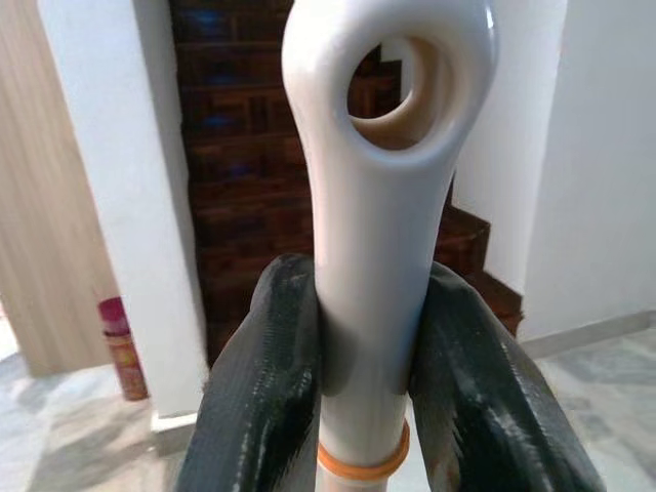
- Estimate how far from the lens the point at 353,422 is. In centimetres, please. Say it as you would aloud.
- nine centimetres
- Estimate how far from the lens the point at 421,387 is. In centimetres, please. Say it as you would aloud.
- seven centimetres
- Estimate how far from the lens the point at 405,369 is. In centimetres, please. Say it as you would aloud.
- eight centimetres
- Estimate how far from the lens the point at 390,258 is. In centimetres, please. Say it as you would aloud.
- seven centimetres
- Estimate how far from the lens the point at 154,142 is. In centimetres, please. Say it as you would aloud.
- seventy-seven centimetres
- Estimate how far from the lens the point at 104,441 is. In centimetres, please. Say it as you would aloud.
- one hundred three centimetres
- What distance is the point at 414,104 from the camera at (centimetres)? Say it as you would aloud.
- six centimetres
